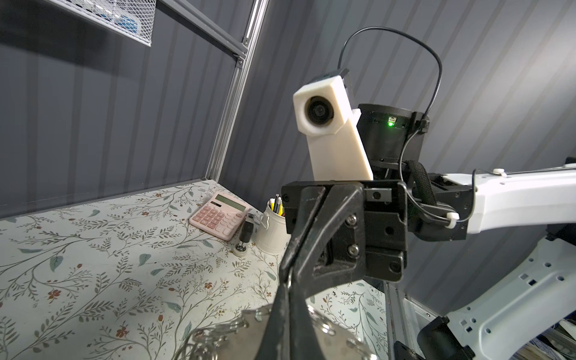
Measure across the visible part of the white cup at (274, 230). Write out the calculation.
True span ≈ 11.0 cm
Edge pixels: (264, 252), (281, 216)
Span in pixels = sqrt((281 - 264)^2 + (252 - 216)^2) = 40 px
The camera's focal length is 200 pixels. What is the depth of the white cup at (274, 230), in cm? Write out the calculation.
Depth = focal length * true span / span in pixels = 200 * 11.0 / 40 = 55.0 cm
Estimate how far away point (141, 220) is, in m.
0.474
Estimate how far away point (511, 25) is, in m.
0.468
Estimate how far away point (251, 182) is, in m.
0.791
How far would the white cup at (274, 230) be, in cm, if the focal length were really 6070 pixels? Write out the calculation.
Depth = focal length * true span / span in pixels = 6070 * 11.0 / 40 = 1669.2 cm
